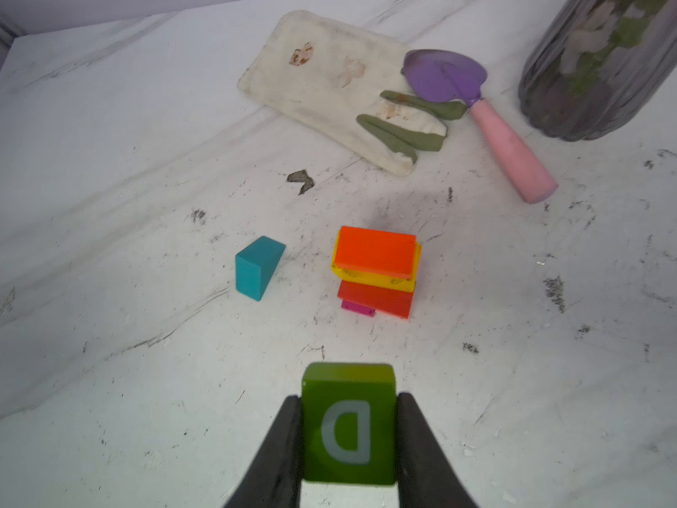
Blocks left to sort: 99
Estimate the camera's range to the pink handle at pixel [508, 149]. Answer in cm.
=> 24.5
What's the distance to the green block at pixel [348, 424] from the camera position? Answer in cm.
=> 8.8
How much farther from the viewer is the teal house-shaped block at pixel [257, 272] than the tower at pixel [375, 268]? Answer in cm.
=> 8.2
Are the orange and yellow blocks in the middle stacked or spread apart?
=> stacked together
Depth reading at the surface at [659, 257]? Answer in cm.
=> 22.6
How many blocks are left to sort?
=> 99 blocks
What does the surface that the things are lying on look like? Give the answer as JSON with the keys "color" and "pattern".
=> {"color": "white", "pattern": "marble-like veins"}
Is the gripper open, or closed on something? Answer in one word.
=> closed
